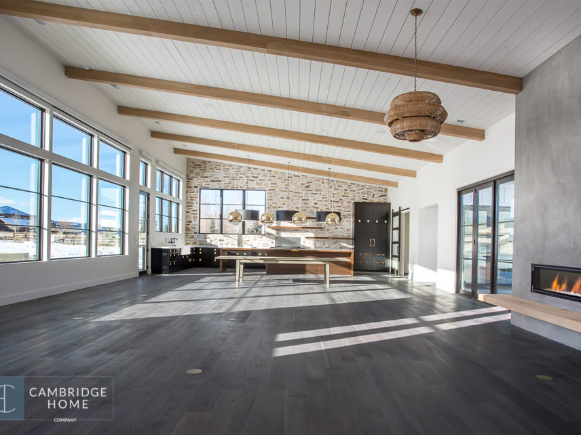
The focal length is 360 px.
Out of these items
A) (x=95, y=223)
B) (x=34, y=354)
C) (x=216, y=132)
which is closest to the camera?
(x=34, y=354)

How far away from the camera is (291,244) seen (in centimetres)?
1234

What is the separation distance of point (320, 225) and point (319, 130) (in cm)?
546

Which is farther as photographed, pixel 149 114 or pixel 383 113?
pixel 149 114

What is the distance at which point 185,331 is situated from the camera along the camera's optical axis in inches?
151

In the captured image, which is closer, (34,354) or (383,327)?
(34,354)

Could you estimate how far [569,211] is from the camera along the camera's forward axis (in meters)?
3.46

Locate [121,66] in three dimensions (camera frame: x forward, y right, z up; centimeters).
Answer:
(589, -269, 243)

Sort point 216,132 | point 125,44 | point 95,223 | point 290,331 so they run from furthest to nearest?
point 216,132
point 95,223
point 125,44
point 290,331

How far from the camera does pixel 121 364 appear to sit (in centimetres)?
283

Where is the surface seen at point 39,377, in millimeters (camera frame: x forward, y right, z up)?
(2532, -1705, -1093)

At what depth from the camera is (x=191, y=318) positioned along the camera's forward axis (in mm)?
4498

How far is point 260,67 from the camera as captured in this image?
502cm

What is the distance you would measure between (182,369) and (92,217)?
565 cm

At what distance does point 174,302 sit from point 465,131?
213 inches

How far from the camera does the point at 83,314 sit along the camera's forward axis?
4.58 metres

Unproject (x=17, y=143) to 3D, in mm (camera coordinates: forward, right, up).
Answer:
(5305, -3873, 1049)

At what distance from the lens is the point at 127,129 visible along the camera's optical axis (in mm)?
8621

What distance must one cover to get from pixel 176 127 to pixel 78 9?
492 centimetres

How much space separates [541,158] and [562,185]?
0.45m

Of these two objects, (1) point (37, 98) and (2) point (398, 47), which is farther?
(1) point (37, 98)

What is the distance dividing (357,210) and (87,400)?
10.9 metres

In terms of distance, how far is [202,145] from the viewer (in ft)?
34.9
